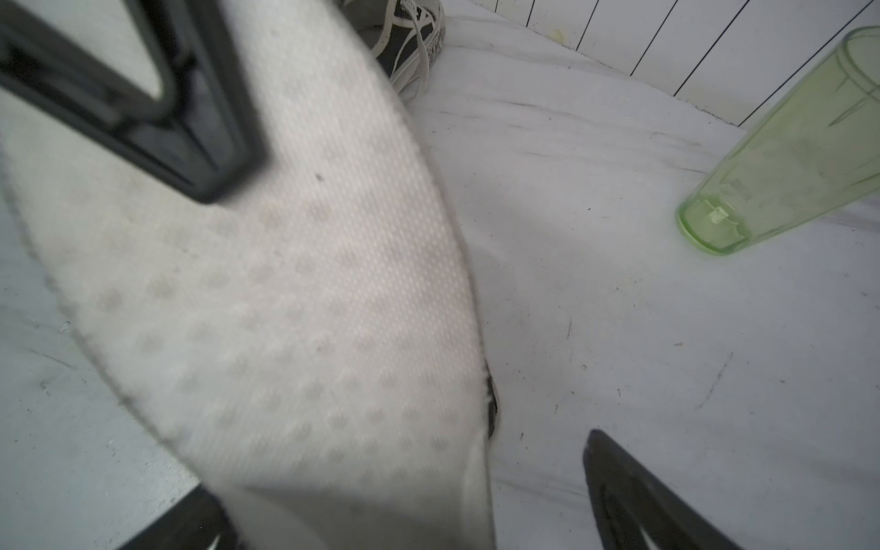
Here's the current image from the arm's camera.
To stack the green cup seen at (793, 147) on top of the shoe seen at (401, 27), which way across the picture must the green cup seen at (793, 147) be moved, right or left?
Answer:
left
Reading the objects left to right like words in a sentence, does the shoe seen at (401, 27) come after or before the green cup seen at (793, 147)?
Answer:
before
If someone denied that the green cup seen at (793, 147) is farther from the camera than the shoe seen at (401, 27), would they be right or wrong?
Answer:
right
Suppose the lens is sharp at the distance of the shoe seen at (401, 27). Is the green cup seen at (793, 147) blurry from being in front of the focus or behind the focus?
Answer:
in front of the focus
